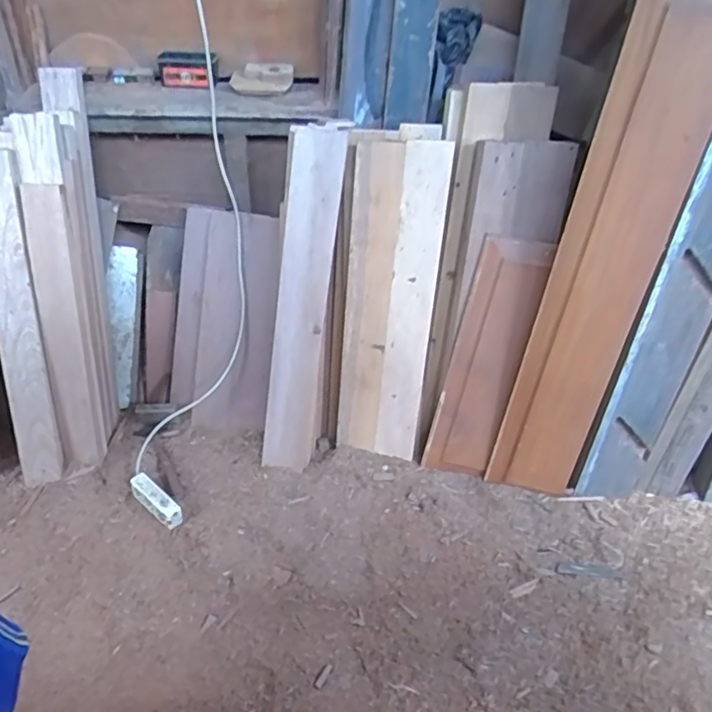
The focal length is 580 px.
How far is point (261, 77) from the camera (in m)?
1.290
